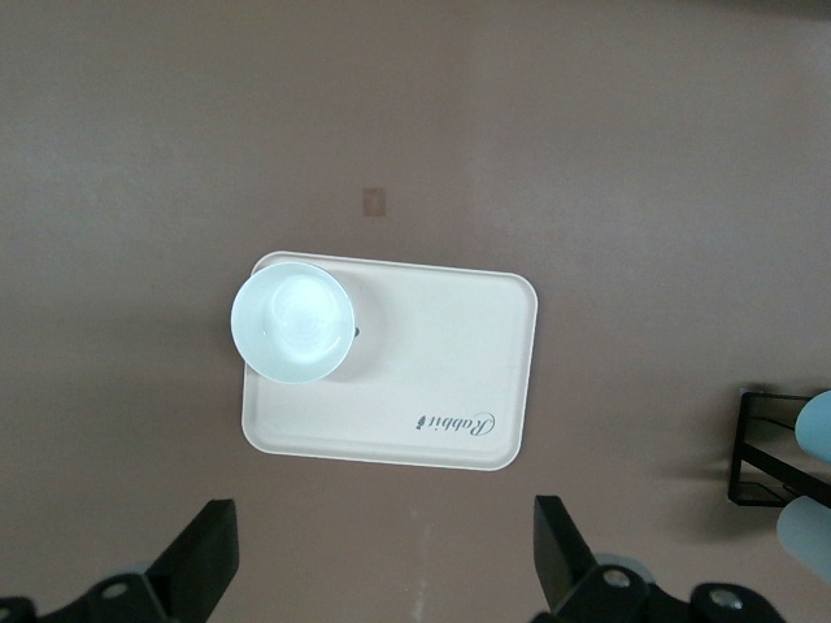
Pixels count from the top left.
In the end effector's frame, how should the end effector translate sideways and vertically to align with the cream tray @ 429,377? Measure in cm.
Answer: right by 2.0 / down by 3.8
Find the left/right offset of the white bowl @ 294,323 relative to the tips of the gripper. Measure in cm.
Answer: left by 12.1
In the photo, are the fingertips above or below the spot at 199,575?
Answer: above
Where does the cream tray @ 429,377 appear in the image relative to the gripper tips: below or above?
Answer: above
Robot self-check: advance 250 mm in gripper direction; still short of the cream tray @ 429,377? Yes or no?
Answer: yes
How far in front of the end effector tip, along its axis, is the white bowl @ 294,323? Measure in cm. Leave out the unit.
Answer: 36.4
